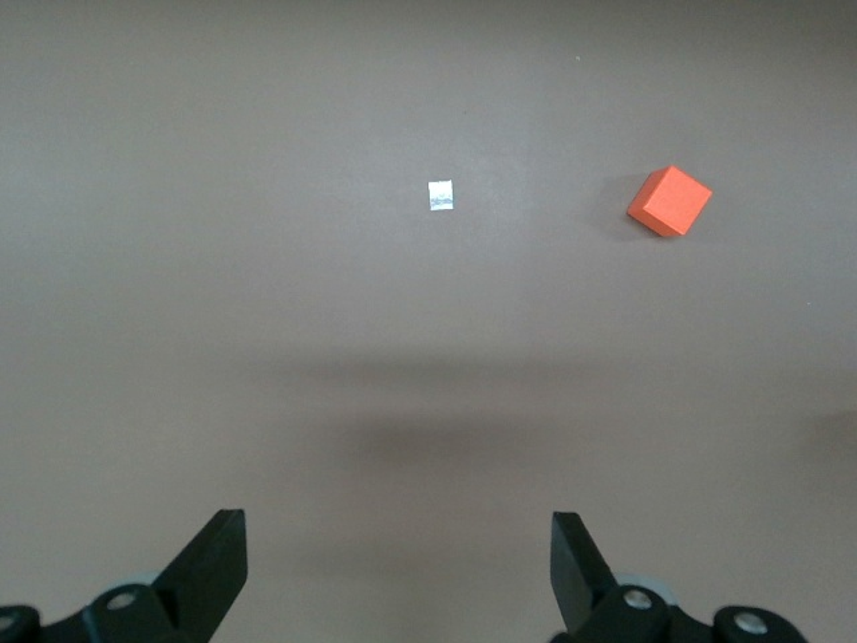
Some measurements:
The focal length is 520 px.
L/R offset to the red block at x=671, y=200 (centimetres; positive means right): 24.0
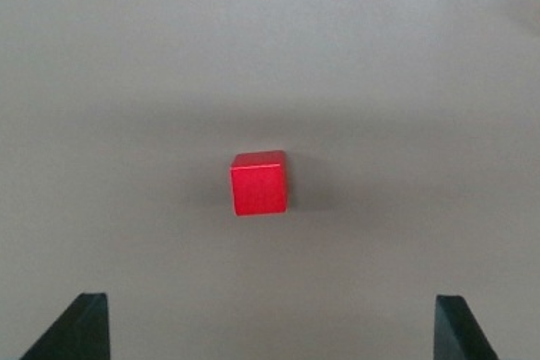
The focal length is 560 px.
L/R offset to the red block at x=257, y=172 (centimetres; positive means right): -3.8
